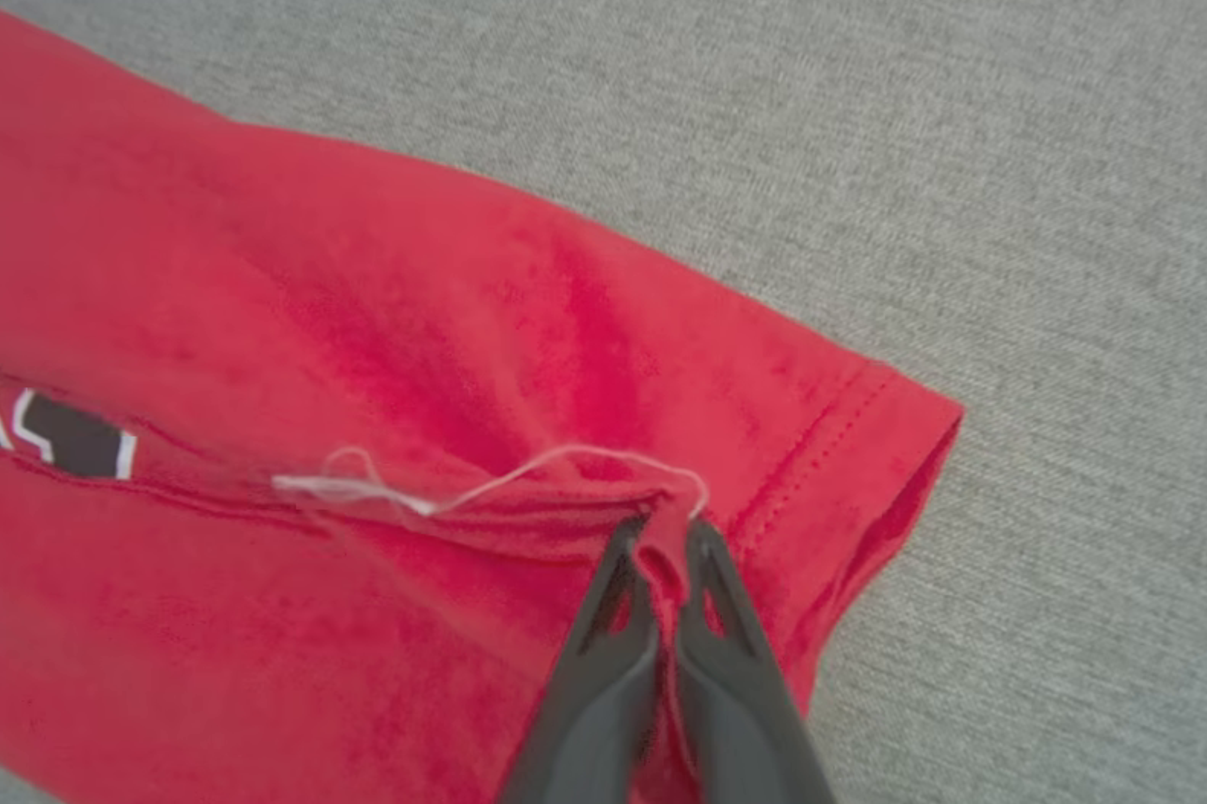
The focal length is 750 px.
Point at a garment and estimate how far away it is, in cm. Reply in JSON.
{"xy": [153, 299], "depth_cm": 13.9}
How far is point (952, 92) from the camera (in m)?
0.144
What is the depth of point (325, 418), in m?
0.132
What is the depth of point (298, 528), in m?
0.133
